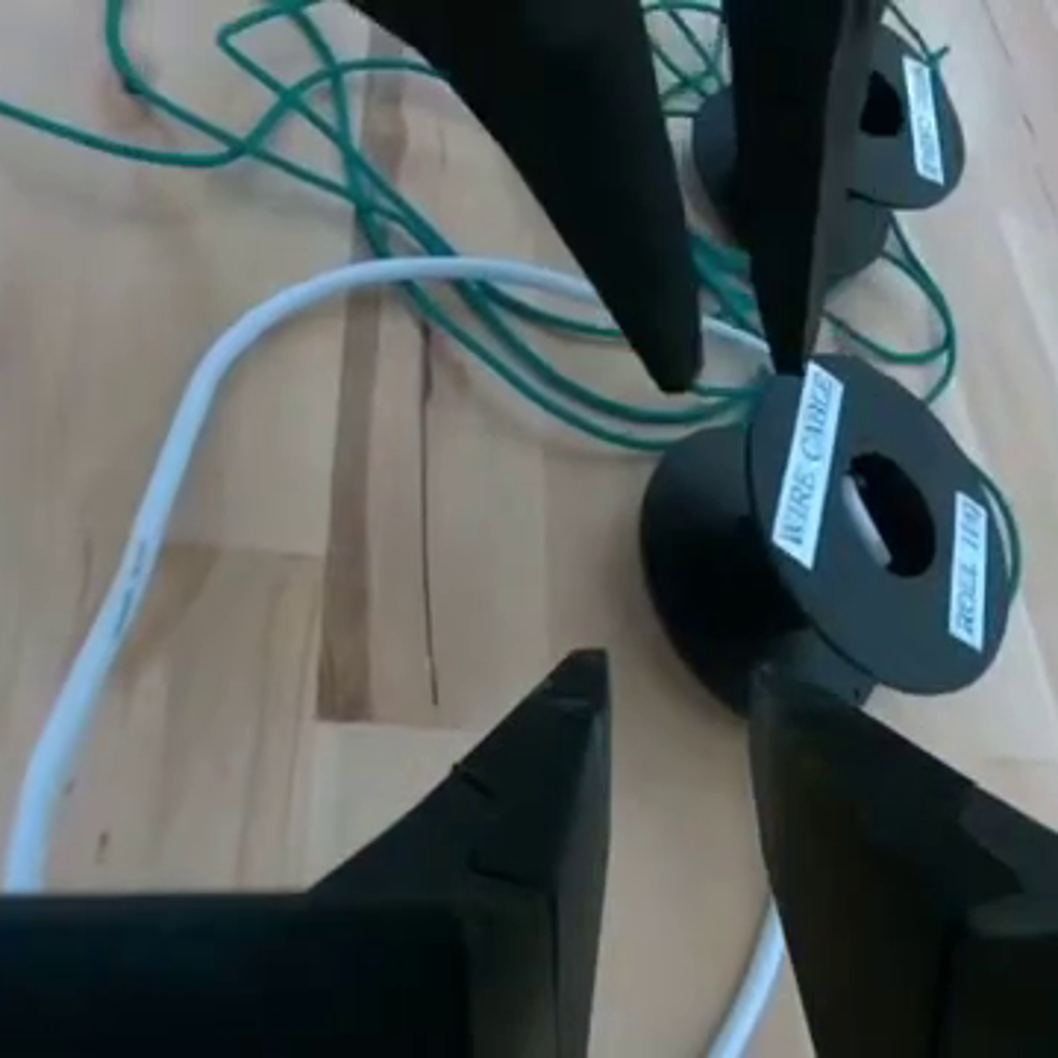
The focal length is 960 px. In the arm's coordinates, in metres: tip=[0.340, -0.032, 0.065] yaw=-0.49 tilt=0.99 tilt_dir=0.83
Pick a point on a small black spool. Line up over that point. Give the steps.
Small black spool: pixel (844, 545)
Going straight down, the gripper lands at: (510, 850)
Error right in the image ≈ 0.044 m
Error up in the image ≈ 0.046 m
Image right, in the arm's axes = (cos(yaw), sin(yaw)) = (cos(-0.49), sin(-0.49)) = (0.882, -0.471)
Image up, in the arm's axes = (-sin(yaw), cos(yaw)) = (0.471, 0.882)
Move = error right * image right + error up * image up = 0.044 * (0.882, -0.471) + 0.046 * (0.471, 0.882) = (0.060, 0.020) m
Target = tip + move = (0.340, -0.032) + (0.060, 0.020) = (0.400, -0.012) m
Distance to move = sqrt(0.060^2 + 0.020^2) = 0.063 m
Lined up to begin with (within 0.02 m)? 0.063 >= 0.02, so no
